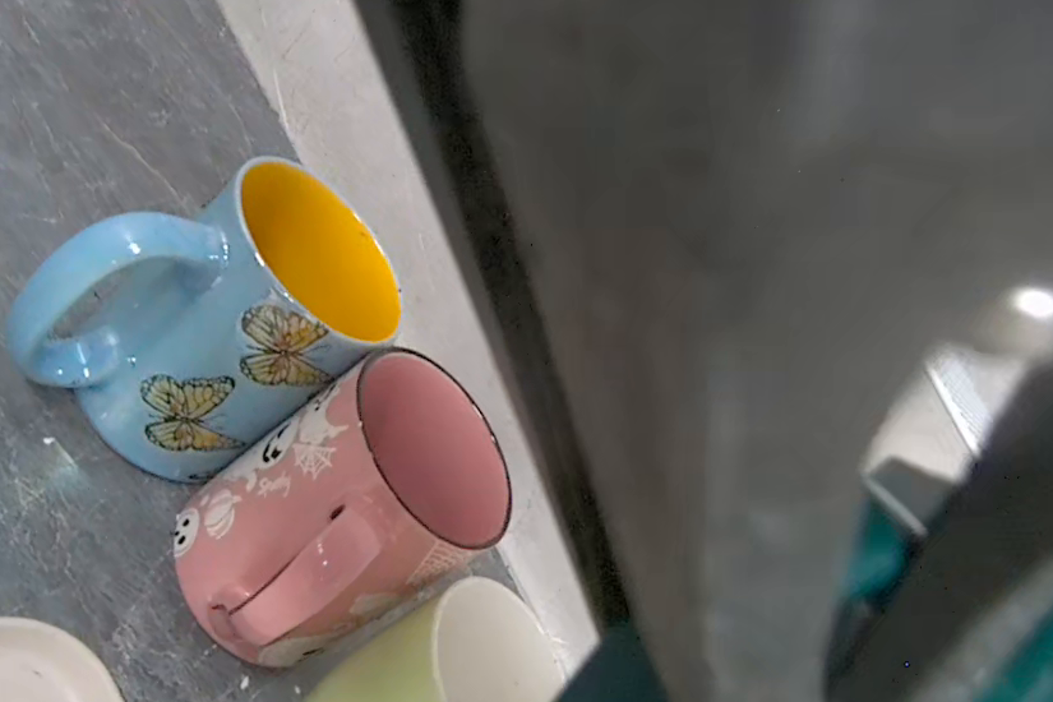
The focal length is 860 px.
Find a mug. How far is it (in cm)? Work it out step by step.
Location: (262, 291)
Edges: (130, 214), (283, 416)
Span in the image = sqrt((283 - 130)^2 + (416 - 214)^2) = 253 px
True span: about 8.9 cm
Distance = focal length * true span / span in the image = 860 * 8.9 / 253 = 30.3 cm
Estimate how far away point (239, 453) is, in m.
0.37
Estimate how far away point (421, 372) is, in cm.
36.6
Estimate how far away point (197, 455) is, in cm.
35.7
